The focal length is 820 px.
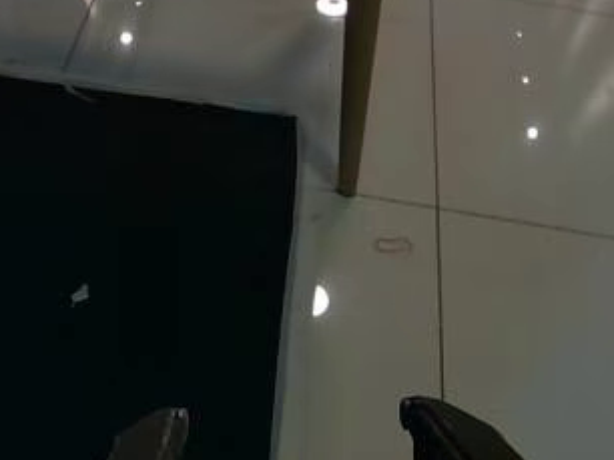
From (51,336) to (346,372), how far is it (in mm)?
345

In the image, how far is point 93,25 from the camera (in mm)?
1330

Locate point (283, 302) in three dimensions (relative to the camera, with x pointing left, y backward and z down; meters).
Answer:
(0.030, -1.007, 0.089)

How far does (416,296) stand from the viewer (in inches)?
41.78

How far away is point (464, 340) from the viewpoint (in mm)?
1030

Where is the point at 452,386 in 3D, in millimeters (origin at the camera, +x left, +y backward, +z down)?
(-171, -980, 186)

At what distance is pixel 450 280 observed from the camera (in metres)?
1.092

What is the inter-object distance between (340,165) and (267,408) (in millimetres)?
381

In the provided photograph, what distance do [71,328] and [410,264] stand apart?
445 mm

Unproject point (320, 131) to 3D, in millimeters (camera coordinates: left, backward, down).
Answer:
(-16, -1238, -143)

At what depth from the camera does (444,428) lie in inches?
3.78

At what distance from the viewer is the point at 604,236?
3.921 ft

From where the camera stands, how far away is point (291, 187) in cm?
114.0

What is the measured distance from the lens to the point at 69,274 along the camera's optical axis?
3.211ft

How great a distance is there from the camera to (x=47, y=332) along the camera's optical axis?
918 millimetres

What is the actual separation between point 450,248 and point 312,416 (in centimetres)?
34.0

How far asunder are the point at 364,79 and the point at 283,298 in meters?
0.290
